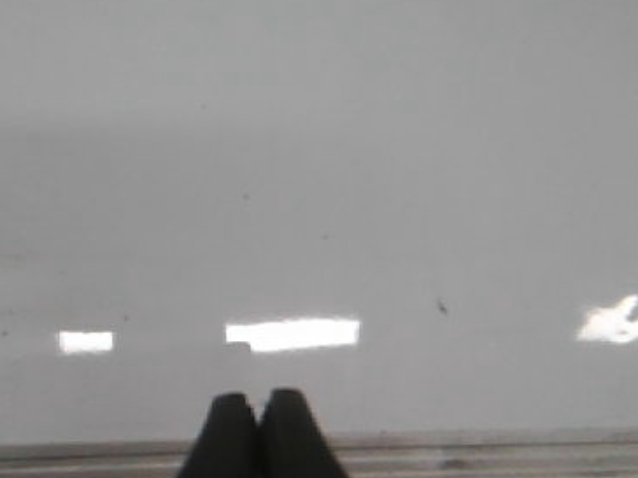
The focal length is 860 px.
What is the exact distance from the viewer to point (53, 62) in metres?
0.165

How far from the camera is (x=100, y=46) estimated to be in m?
0.167

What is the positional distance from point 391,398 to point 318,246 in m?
0.034

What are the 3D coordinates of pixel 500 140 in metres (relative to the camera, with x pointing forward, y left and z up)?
(0.181, -0.037, 0.020)

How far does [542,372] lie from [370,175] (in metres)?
0.054

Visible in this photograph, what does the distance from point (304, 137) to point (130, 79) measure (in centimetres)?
3.7

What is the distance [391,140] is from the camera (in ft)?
0.580

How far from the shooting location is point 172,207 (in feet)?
0.552

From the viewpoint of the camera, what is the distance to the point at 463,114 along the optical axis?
18.0cm

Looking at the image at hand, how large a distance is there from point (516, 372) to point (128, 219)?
0.278 ft

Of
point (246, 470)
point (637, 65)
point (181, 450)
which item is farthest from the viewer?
point (637, 65)

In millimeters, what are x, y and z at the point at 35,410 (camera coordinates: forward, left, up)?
(162, 54, -33)

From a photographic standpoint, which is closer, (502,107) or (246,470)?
(246,470)

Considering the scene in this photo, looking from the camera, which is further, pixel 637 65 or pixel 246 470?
pixel 637 65

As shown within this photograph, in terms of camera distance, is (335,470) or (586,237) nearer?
(335,470)

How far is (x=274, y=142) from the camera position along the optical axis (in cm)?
17.2

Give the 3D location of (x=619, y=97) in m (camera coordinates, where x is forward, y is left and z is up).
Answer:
(0.186, -0.063, 0.030)

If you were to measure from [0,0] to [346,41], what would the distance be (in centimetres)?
6.9

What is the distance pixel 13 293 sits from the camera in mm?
162

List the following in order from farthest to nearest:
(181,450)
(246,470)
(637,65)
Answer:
(637,65), (181,450), (246,470)

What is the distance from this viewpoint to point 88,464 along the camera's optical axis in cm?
16.2

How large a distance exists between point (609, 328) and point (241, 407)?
0.104 meters

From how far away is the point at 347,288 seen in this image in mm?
174
